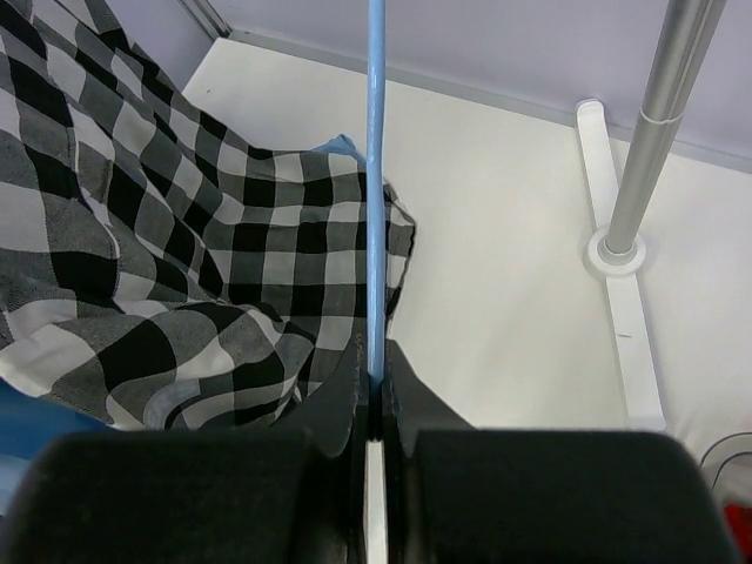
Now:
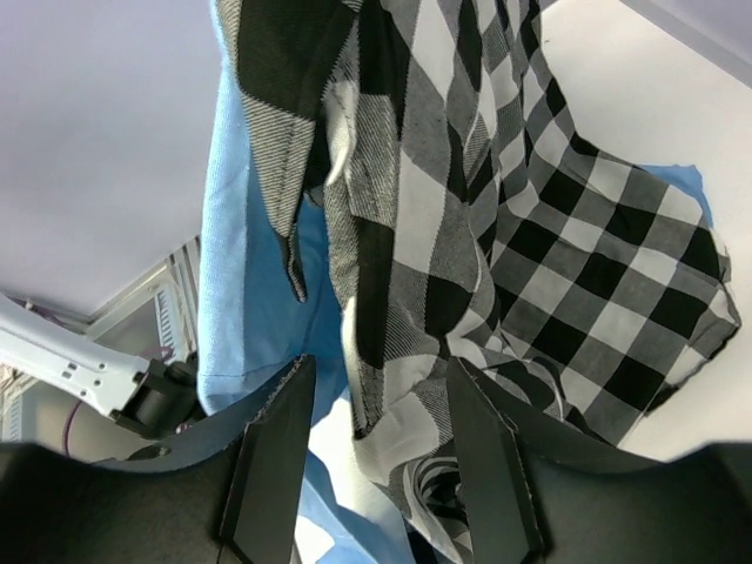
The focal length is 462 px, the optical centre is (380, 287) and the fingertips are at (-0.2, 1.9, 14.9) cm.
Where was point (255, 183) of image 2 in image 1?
out of view
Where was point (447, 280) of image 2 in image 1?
[71, 251]
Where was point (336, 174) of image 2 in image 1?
out of view
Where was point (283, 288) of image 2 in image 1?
out of view
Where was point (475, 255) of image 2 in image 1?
[104, 232]
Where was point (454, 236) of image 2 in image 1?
[63, 221]
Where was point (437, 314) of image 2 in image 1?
[71, 275]
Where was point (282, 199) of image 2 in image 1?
out of view
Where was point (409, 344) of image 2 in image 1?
[33, 294]
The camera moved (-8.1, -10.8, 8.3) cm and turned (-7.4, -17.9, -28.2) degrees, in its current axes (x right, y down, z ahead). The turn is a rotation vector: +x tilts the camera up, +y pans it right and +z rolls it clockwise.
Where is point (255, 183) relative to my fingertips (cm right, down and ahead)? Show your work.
In image 1: out of view, so can't triangulate
Depth by eye ≈ 16.7 cm
Right of the camera = (x − centre x) × depth ÷ focal length = (255 − 380) × 16.7 ÷ 462 = -4.5 cm
Down from the camera = (y − centre y) × depth ÷ focal length = (183 − 287) × 16.7 ÷ 462 = -3.8 cm
From the fingertips = (right, down, depth) − fingertips = (-4.5, -3.8, 16.7) − (-0.2, 1.9, 14.9) = (-4.3, -5.7, 1.8) cm
Between the fingers? no
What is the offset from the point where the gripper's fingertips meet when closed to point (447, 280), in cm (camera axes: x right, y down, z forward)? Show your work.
In image 1: (71, 251)
Lens distortion: small
Without the rotation = (71, 251) rotated by (7.4, 17.9, 28.2) degrees = (297, 104)
Shift in y = 104 − 280 = -176 px
Pixels from centre = 104 − 287 = -183 px
Depth = (focal length × move down − pixels from centre × move ahead) ÷ shift = (462 × (-10.8) − (-183) × 8.3) ÷ (-176) = (-4989.6 − (-1518.9)) ÷ (-176) = -3470.7 ÷ (-176) = 19.7 cm
Right of the camera = (x − centre x) × depth ÷ focal length = (447 − 380) × 19.7 ÷ 462 = 2.9 cm
Down from the camera = (y − centre y) × depth ÷ focal length = (280 − 287) × 19.7 ÷ 462 = -0.3 cm
From the fingertips = (right, down, depth) − fingertips = (2.9, -0.3, 19.7) − (-0.2, 1.9, 14.9) = (3.1, -2.2, 4.8) cm
Between the fingers? no
